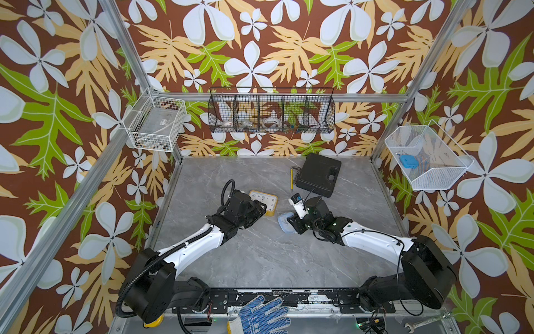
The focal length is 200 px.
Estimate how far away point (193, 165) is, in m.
1.202
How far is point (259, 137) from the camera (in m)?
1.161
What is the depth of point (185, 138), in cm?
115.4
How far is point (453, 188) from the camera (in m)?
0.726
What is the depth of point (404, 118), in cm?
100.8
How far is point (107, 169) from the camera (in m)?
0.659
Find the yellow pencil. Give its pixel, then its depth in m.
(292, 173), 1.150 m
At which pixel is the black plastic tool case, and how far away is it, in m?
(318, 174), 1.069 m
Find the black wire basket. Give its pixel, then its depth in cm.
(235, 109), 98.1 cm
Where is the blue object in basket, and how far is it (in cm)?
(408, 161), 84.9 cm
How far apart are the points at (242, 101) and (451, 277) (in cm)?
91.9
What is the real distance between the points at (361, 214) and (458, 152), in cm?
44.3
